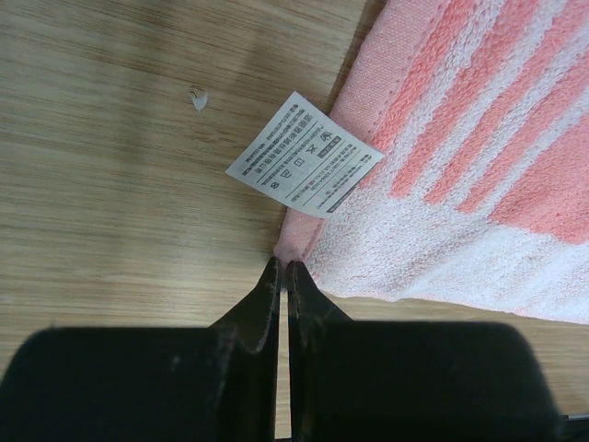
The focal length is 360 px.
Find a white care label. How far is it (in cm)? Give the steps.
Location: (304, 161)
Edges: (278, 200), (334, 122)
Size in pixels = sqrt((334 - 278)^2 + (200 - 122)^2) = 96 px
Physical size ≈ 3.4 cm
Distance from the camera = focal length * physical size / size in pixels = 360 * 3.4 / 96 = 12.8 cm
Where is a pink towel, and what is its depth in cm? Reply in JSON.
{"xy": [467, 89], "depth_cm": 11.4}
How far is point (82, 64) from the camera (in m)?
0.092
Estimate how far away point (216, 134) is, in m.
0.111
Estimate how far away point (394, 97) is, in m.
0.112
